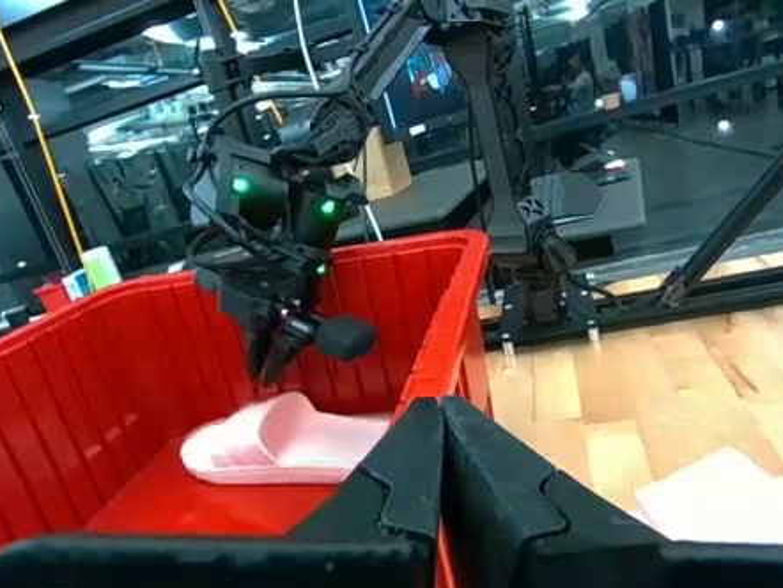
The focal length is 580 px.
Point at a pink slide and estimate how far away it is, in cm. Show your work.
Location: (280, 443)
Edge pixels: (284, 394), (286, 482)
Size in pixels = √((286 - 284)² + (482 - 394)²) = 88 px
Real size ≈ 9.5 cm
Depth = focal length · real size / size in pixels = 580 · 9.5 / 88 = 62.6 cm
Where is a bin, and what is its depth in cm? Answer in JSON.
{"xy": [16, 448], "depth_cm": 51.3}
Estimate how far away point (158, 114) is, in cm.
345.9
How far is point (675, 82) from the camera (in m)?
3.202
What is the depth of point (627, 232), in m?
0.953
